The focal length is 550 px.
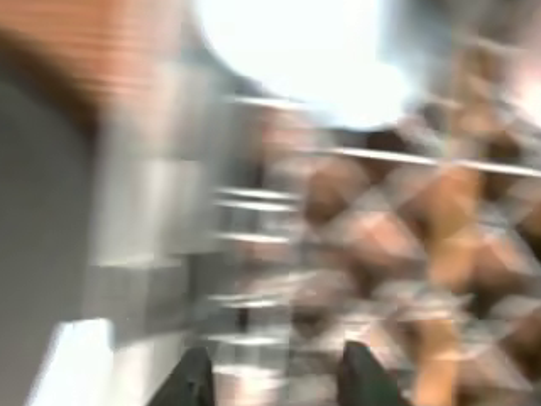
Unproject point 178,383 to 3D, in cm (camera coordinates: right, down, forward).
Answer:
(-1.4, 2.7, 8.4)

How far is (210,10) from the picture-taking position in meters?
0.191

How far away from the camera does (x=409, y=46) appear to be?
0.663 feet

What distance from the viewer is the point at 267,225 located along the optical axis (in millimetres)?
281

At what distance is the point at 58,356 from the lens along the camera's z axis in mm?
314

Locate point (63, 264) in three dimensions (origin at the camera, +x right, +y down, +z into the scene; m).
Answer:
(-0.116, 0.034, 0.311)

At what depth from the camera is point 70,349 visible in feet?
1.024

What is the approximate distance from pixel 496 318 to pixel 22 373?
0.854 feet

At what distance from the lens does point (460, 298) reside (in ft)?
0.861

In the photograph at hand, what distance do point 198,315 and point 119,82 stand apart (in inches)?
5.40

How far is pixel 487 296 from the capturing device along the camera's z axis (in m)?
0.260

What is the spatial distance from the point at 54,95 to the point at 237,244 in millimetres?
137

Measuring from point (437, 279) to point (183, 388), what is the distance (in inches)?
8.09

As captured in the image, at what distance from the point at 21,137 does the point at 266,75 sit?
7.52 inches

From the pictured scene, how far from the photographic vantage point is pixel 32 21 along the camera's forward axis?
12.47 inches

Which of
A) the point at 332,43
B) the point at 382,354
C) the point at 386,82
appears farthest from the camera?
the point at 382,354

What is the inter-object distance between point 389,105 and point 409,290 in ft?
0.309

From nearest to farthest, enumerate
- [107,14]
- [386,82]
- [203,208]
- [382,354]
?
1. [386,82]
2. [203,208]
3. [382,354]
4. [107,14]

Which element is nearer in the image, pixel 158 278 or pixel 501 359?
pixel 158 278

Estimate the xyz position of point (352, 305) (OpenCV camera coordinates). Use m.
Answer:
(0.041, 0.051, 0.274)

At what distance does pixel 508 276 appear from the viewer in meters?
0.258

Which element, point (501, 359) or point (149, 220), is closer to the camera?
point (149, 220)

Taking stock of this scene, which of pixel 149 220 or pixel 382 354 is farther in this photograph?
pixel 382 354
